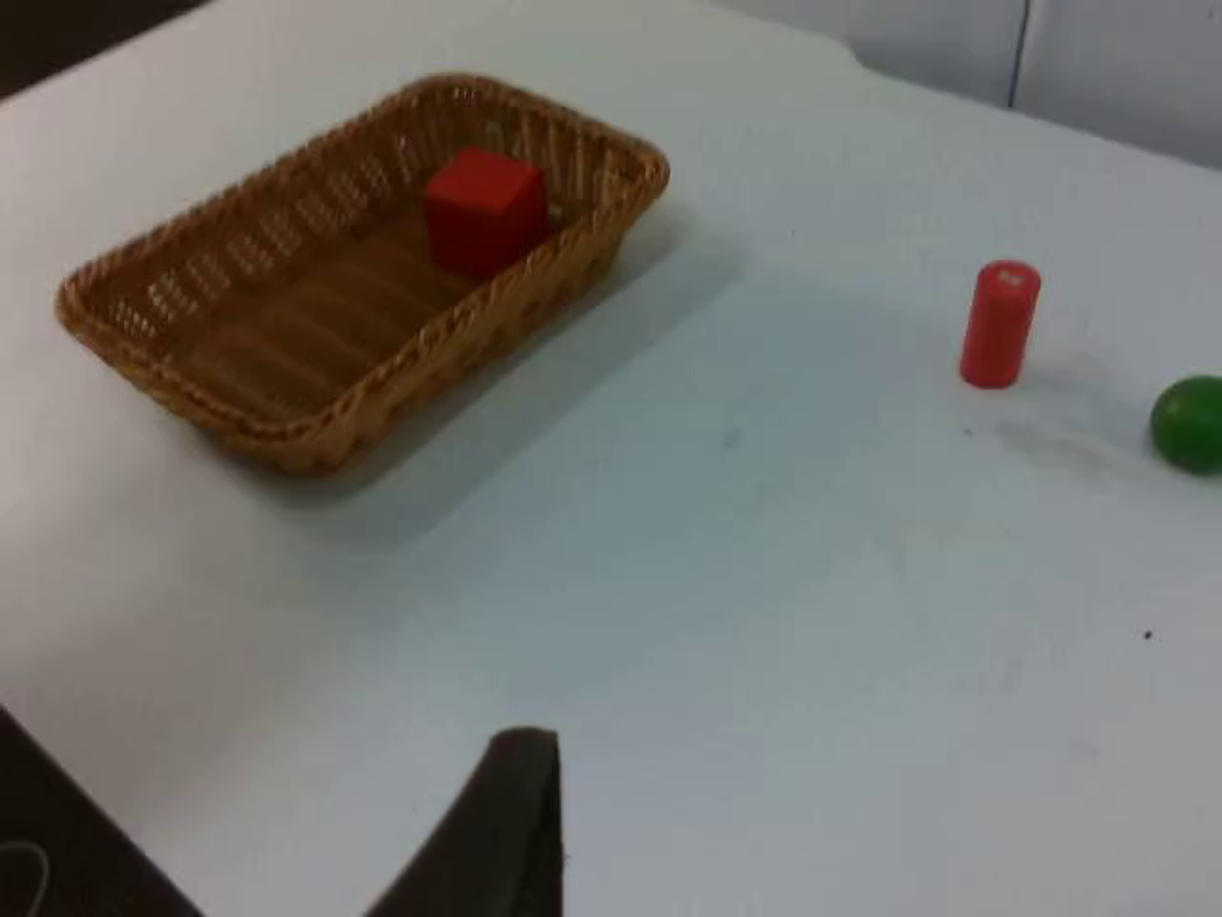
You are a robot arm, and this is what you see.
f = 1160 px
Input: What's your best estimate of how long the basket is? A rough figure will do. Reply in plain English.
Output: It comes to about 0.29 meters.
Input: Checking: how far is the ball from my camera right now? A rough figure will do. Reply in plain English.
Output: 0.52 meters from the camera.
